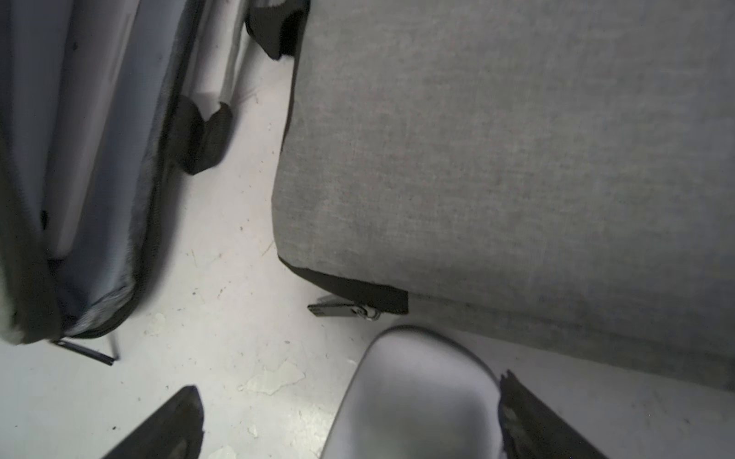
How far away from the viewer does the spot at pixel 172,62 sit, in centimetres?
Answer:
18 centimetres.
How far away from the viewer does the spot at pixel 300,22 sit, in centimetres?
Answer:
15 centimetres.
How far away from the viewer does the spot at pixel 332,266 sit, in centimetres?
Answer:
13 centimetres.
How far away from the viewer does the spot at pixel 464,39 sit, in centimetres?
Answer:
12 centimetres.
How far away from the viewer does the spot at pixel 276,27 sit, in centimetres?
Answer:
16 centimetres.
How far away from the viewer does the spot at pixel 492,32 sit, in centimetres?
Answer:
12 centimetres.
